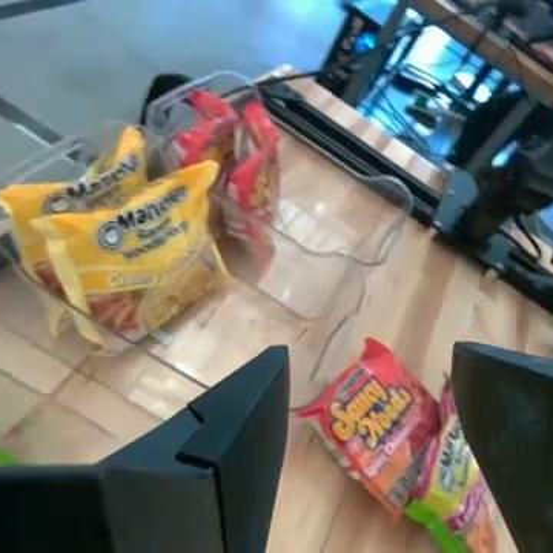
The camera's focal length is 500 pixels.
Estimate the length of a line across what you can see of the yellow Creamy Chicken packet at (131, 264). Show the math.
Actual size ≈ 12.7 cm
Opposite edges: (65, 288), (211, 237)
Size in pixels = √((211 - 65)² + (288 - 237)²) = 155 px
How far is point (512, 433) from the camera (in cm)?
7.9
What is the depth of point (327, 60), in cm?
261.2
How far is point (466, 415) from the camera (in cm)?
9.8
